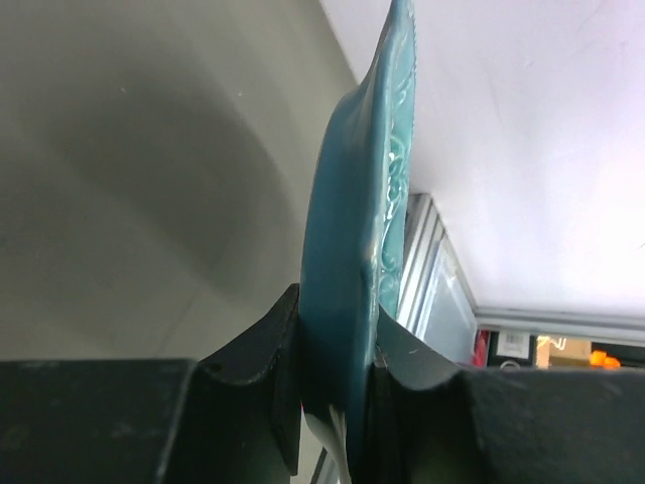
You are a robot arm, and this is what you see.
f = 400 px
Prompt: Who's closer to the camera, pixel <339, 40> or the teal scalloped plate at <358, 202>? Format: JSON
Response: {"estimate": "teal scalloped plate at <358, 202>"}

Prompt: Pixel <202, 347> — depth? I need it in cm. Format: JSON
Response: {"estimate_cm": 22.2}

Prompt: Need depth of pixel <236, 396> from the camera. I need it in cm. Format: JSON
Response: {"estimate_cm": 5.1}

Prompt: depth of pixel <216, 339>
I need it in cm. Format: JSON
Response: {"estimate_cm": 23.0}

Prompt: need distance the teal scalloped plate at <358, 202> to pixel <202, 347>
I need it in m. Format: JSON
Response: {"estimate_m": 0.166}

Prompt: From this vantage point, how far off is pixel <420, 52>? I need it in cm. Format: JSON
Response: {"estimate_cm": 36.5}

